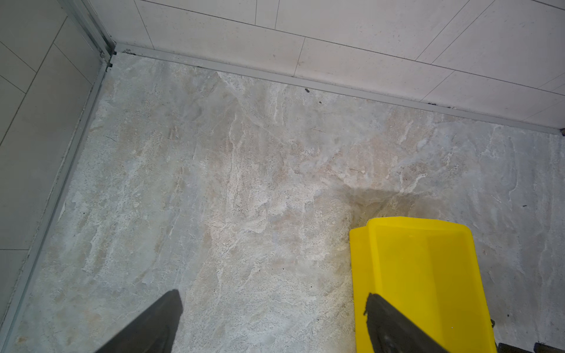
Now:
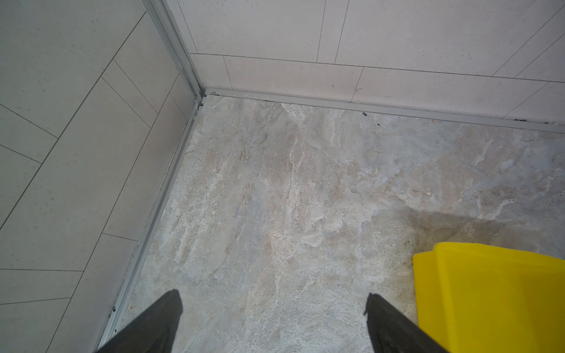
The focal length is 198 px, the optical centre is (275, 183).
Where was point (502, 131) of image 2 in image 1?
[419, 114]
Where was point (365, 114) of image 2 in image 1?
[307, 90]
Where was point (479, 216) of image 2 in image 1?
[401, 190]
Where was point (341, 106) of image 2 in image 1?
[284, 80]
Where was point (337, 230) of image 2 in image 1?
[281, 213]
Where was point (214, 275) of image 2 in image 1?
[141, 280]
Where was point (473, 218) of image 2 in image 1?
[396, 192]
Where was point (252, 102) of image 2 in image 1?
[181, 67]
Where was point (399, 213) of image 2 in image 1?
[338, 192]
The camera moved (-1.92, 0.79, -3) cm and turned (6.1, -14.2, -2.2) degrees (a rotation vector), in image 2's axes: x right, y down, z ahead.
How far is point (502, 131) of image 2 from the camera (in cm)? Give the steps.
Same point in image 1: (419, 114)
Lens distortion: small
With the camera's turn undone = (419, 114) rotated by (-6.1, 14.2, 2.2) degrees = (508, 130)
Shift in x = 508 - 502 = 6 px, too small to triangulate
Estimated depth ~ 40.7 cm
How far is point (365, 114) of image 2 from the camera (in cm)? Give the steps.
Same point in image 1: (307, 90)
Lens distortion: small, but non-square pixels can throw off triangulation
Estimated depth ~ 44.2 cm
